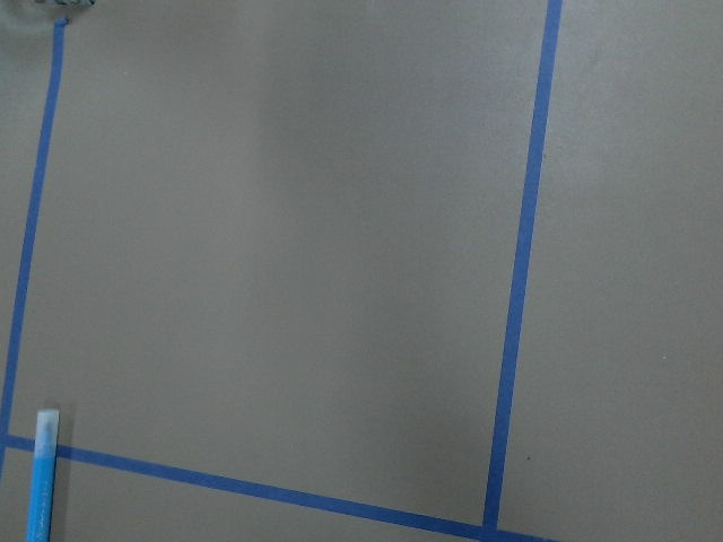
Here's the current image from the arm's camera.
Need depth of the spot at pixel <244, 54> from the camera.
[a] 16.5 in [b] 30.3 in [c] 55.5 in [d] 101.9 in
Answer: [a] 16.5 in
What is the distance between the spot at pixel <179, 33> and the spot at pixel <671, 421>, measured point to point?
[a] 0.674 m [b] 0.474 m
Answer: [b] 0.474 m
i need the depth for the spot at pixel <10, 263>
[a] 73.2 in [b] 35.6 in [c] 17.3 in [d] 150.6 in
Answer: [c] 17.3 in
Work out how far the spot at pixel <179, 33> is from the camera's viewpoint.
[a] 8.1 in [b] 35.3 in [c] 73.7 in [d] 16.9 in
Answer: [d] 16.9 in
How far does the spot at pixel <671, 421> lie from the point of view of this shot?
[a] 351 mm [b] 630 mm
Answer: [a] 351 mm
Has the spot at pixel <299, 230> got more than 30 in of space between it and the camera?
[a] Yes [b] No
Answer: [b] No
